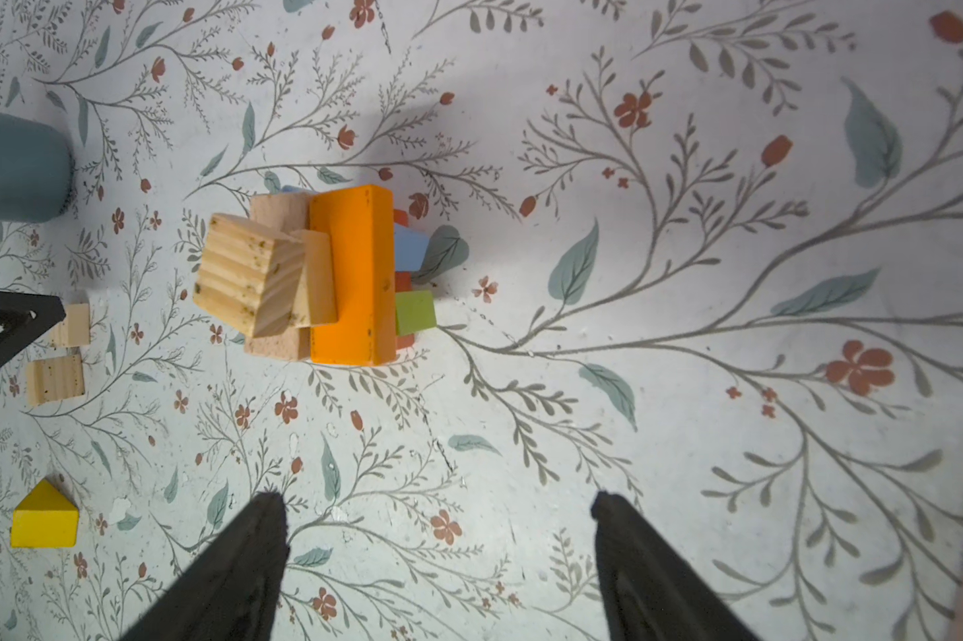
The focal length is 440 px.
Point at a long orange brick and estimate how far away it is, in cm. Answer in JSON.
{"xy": [354, 273], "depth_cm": 15.1}
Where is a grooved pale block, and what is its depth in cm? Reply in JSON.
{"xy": [248, 273], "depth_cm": 13.3}
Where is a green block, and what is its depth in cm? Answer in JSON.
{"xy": [413, 309], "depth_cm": 17.2}
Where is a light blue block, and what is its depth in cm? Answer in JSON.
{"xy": [410, 243], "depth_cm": 18.0}
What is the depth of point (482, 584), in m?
0.192
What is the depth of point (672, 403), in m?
0.160
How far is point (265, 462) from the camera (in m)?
0.252
